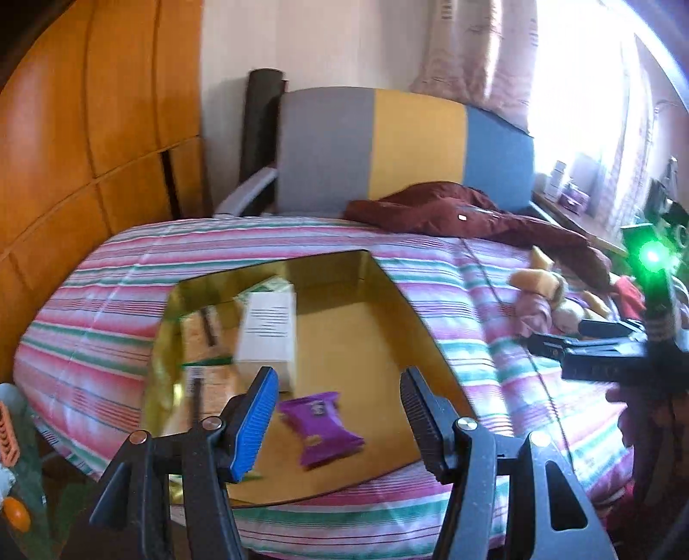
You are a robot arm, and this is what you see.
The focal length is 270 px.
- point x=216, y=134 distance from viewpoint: 1.08 meters
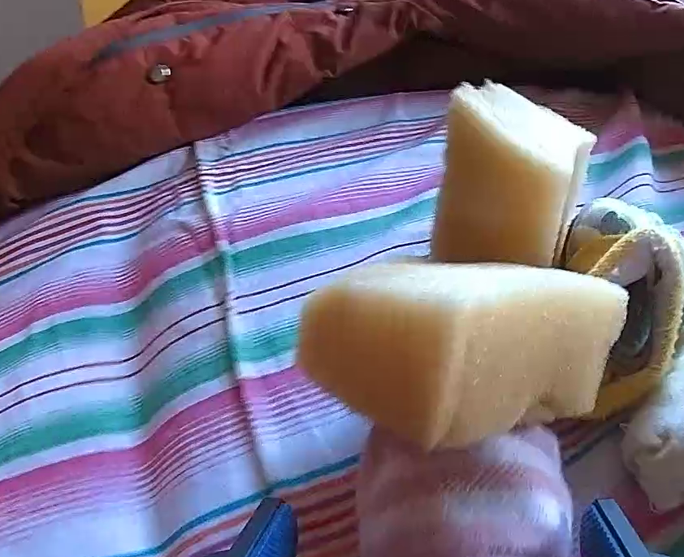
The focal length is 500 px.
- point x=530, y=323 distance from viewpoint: 0.09 meters
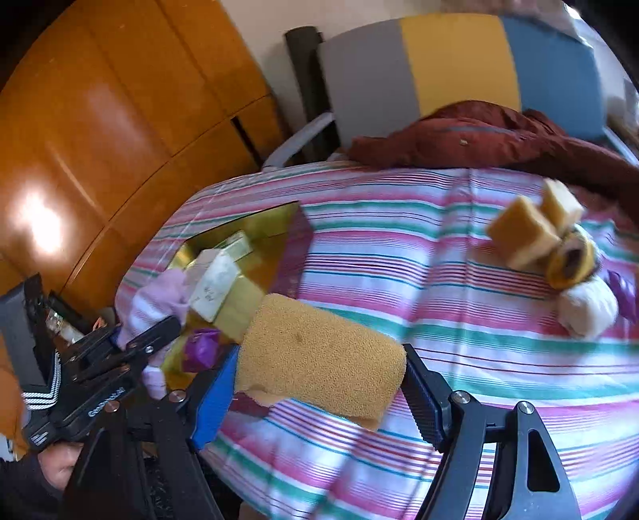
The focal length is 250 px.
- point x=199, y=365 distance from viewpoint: 0.25 meters
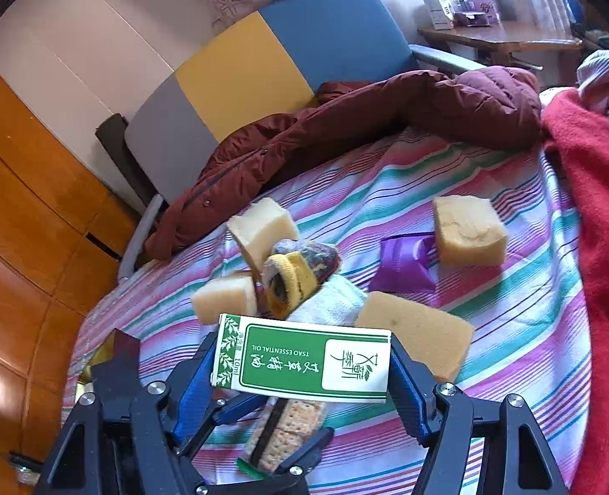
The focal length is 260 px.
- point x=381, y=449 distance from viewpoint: 0.13 meters
